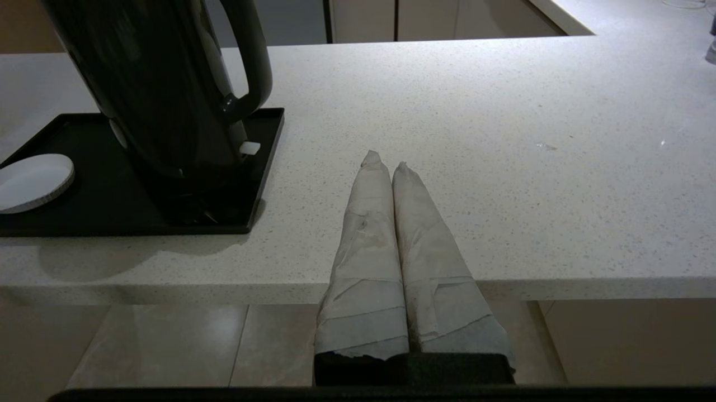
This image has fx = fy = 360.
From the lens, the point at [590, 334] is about 93 centimetres away.
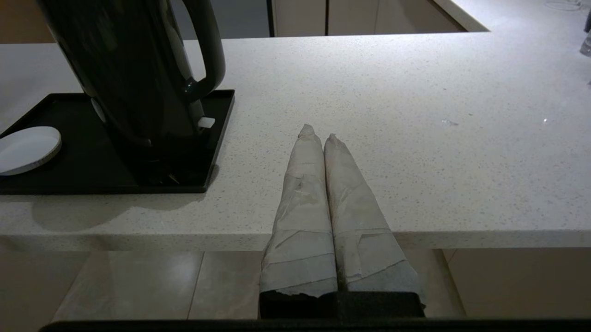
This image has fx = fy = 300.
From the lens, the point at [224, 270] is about 116 centimetres away.
